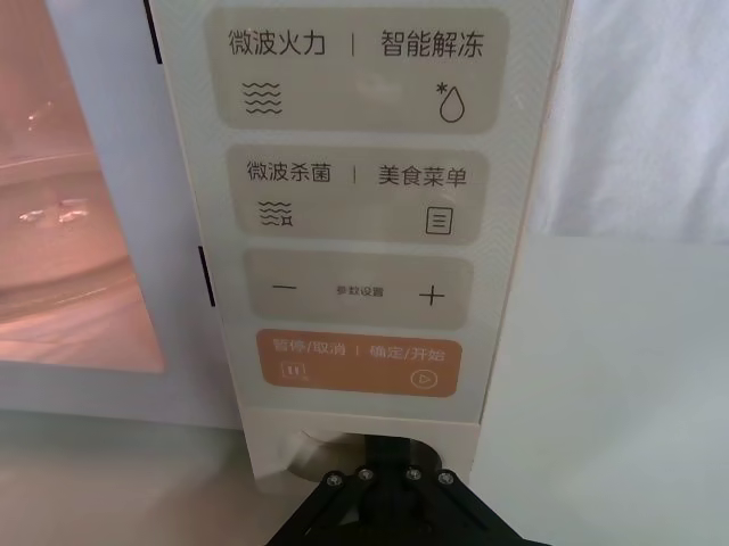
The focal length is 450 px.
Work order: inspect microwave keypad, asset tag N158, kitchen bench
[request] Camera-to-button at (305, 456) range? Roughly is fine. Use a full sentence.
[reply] From where the picture was taken, the button at (305, 456) is about 161 millimetres away.
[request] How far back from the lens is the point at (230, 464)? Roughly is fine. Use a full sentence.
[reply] The point at (230, 464) lies at roughly 201 millimetres from the camera.
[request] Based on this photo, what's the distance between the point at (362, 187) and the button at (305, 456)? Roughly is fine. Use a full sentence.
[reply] The distance of the point at (362, 187) from the button at (305, 456) is about 105 millimetres.
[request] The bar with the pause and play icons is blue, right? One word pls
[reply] Orange
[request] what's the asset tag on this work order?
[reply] N158
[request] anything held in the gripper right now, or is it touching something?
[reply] Nothing clearly held; it's at the panel's bottom opening
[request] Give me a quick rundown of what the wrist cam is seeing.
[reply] The view shows the front of a microwave, with a light control panel labelled in Chinese and an orange bar of controls near the bottom. Part of the lit door window is on the left, and a pale surface with some white cloth-like material is on the right. Black gripper parts reach in from the bottom edge toward a rounded opening under the panel.
